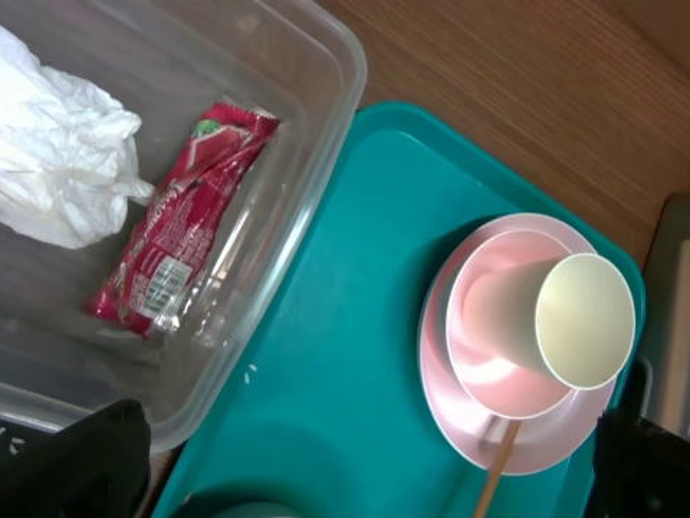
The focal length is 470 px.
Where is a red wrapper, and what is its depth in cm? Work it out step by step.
Position in the image: (168, 245)
Endpoints: (124, 325), (246, 110)
Span in the image = sqrt((246 - 124)**2 + (325 - 110)**2) = 247 px
Actual span ~ 13.3 cm
Distance from the camera = focal length * actual span / span in the image = 470 * 13.3 / 247 = 25.3 cm
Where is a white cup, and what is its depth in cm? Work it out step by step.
Position in the image: (546, 308)
Endpoints: (478, 278), (633, 340)
Span in the image = sqrt((633 - 478)**2 + (340 - 278)**2) = 167 px
Actual span ~ 9.7 cm
Distance from the camera = focal length * actual span / span in the image = 470 * 9.7 / 167 = 27.3 cm
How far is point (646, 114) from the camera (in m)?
0.426
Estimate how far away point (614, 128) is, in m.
0.409
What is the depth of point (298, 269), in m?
0.288
